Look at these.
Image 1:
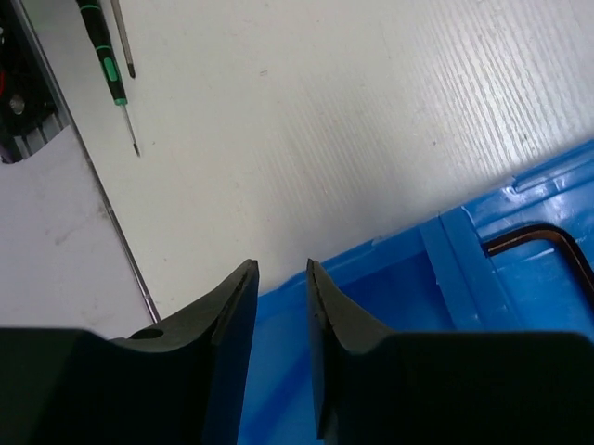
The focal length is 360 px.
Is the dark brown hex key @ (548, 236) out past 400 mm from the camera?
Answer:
No
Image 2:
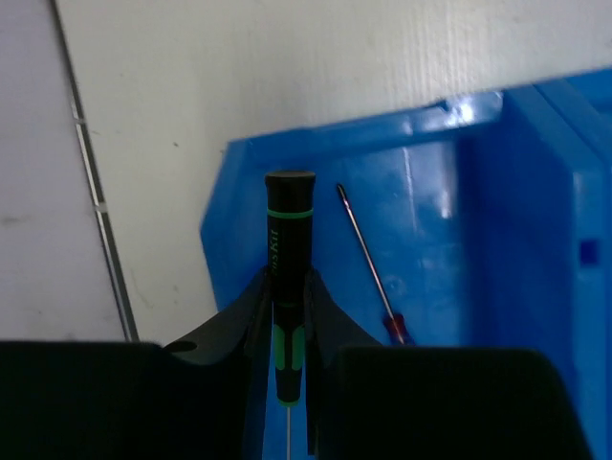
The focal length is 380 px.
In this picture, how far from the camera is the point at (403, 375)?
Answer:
32 mm
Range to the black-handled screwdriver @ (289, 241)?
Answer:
130 mm
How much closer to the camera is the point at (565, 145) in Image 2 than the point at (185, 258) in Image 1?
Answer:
198 mm
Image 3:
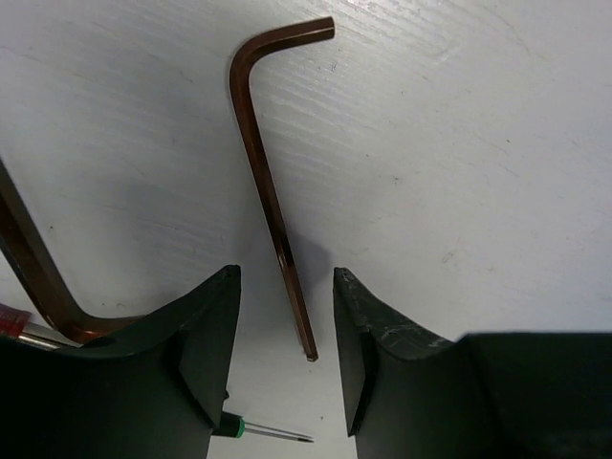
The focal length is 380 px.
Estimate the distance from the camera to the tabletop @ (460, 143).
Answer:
138 mm
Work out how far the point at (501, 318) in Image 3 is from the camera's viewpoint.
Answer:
194 mm
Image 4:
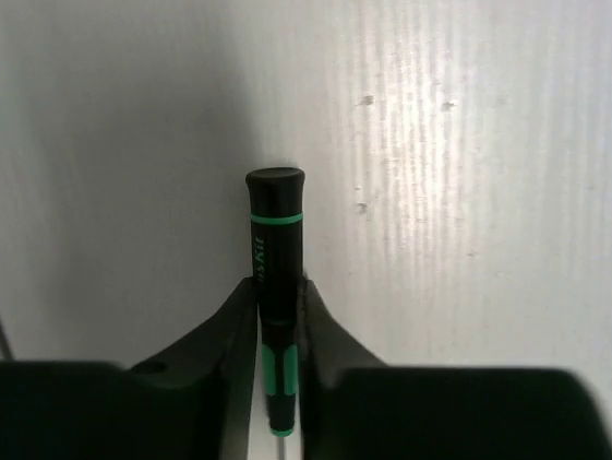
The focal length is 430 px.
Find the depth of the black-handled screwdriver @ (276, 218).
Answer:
126 mm
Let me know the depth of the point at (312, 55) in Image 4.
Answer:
129 mm
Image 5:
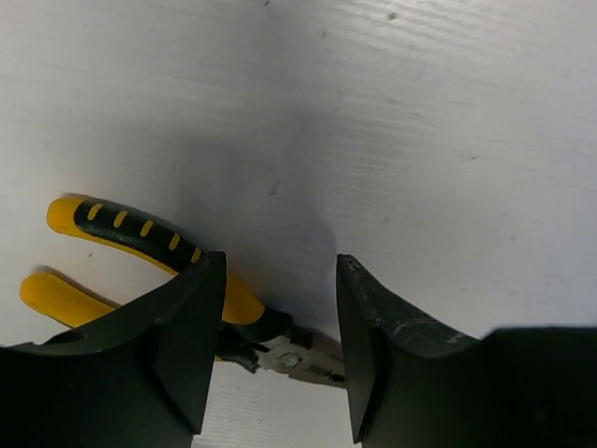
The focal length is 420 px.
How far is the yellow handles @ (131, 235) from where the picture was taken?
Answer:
143 mm
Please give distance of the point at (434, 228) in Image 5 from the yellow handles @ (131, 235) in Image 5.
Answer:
109 mm
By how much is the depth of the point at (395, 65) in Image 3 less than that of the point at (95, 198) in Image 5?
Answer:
27 mm
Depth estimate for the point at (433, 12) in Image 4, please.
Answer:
127 mm
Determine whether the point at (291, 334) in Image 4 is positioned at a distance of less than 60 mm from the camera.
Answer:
No
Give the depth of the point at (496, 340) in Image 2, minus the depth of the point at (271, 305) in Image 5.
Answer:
65 mm
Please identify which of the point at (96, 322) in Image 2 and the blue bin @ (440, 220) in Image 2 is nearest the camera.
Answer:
The blue bin @ (440, 220) in Image 2
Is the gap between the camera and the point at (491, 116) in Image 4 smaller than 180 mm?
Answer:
Yes
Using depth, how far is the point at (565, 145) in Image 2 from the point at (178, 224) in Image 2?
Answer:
240 mm
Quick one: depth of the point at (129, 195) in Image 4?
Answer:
138 mm
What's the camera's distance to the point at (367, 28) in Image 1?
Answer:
247 mm
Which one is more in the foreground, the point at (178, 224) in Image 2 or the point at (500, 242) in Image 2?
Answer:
The point at (500, 242) in Image 2
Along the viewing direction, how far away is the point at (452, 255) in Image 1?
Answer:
173 mm
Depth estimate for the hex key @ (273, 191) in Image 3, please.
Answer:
138 mm
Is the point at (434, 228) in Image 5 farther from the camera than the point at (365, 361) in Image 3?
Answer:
Yes
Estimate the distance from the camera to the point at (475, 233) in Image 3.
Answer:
162 mm
